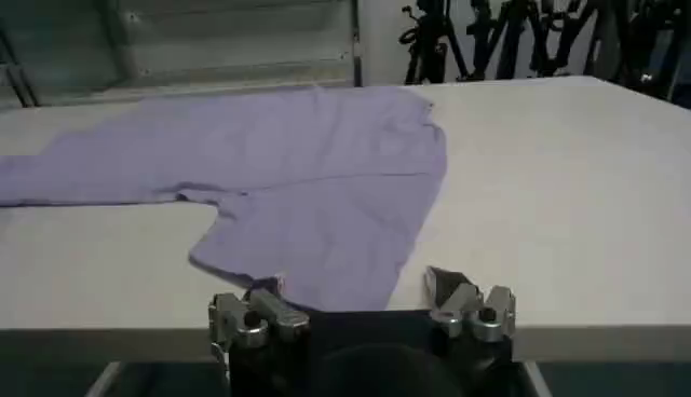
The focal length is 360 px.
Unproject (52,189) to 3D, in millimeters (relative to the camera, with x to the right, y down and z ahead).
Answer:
(-323, -17, 384)

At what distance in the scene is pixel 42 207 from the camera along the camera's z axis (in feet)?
1.181

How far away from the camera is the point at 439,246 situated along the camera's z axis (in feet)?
0.856

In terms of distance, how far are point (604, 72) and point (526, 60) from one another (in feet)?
1.119

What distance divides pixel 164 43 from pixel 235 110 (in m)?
1.023

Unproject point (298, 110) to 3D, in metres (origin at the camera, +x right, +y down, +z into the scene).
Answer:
(-0.086, -0.158, 0.596)

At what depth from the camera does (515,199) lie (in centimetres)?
30.9

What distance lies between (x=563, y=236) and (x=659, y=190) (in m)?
0.125

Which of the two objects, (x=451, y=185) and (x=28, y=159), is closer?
(x=451, y=185)

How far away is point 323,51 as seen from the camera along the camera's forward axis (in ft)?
4.503

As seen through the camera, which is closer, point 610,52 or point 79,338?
point 79,338

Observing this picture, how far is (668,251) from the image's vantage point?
23.7 cm

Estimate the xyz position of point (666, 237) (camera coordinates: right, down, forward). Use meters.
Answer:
(0.224, 0.023, 0.250)

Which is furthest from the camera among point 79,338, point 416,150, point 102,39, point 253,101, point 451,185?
point 102,39

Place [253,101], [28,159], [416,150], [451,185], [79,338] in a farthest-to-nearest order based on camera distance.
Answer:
[253,101], [28,159], [416,150], [451,185], [79,338]

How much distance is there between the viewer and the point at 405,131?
468 mm

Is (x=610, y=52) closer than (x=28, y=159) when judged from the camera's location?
No

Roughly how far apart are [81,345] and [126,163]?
0.285 m

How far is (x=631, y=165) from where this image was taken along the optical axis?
0.348 m

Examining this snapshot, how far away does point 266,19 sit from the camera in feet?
4.358

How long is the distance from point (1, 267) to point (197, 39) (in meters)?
1.331

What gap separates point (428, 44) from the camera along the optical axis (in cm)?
103.5

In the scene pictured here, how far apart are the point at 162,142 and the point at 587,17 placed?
132.6 centimetres
